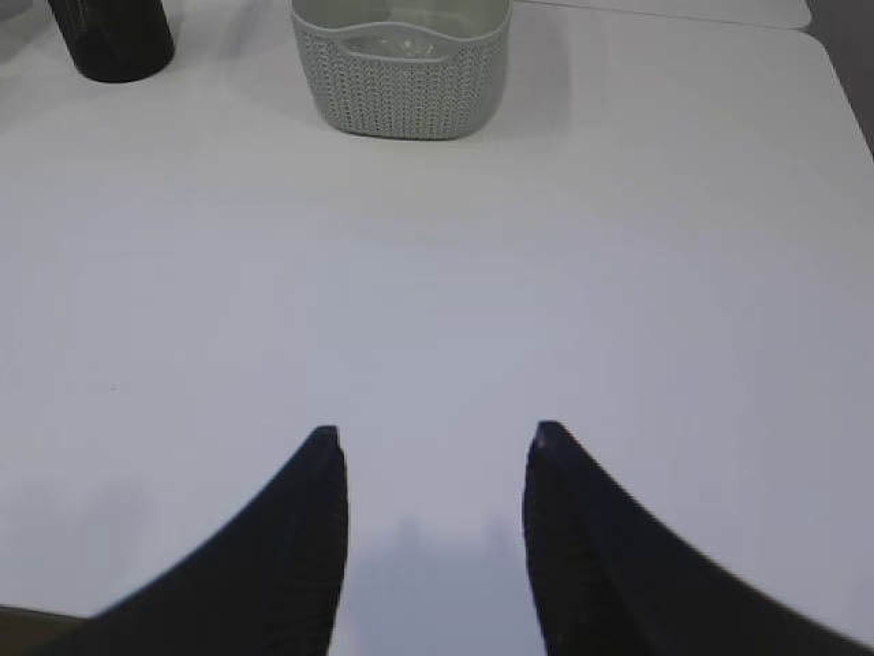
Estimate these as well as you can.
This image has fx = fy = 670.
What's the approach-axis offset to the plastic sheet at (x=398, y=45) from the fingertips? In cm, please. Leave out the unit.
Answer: 37.5
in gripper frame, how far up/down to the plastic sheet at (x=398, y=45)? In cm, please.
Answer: 4.4 up
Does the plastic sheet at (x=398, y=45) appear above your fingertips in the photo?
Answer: yes
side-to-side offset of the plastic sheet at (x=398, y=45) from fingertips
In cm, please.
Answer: 1.6 to the left
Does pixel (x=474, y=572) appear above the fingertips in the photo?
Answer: no
